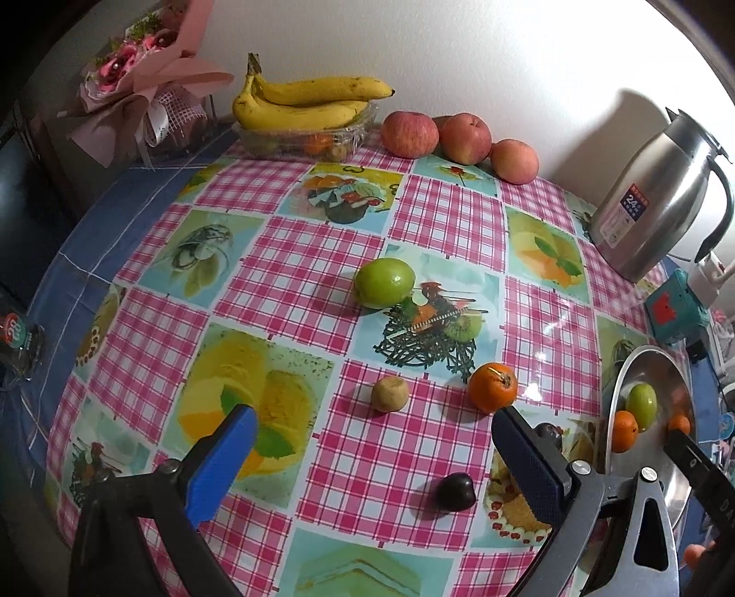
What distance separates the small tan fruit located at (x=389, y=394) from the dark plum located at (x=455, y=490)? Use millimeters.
In the real scene, the small tan fruit located at (x=389, y=394) and the dark plum located at (x=455, y=490) are separated by 78mm, point to point.
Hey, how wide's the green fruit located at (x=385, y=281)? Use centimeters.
For the green fruit located at (x=385, y=281), the width is 5cm.
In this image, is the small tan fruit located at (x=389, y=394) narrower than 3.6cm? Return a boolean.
True
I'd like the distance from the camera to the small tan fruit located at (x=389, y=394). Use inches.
From where the picture was taken, the small tan fruit located at (x=389, y=394) is about 7in away.
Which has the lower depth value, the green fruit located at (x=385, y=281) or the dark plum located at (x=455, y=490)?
Of the green fruit located at (x=385, y=281) and the dark plum located at (x=455, y=490), the shallower in depth is the dark plum.
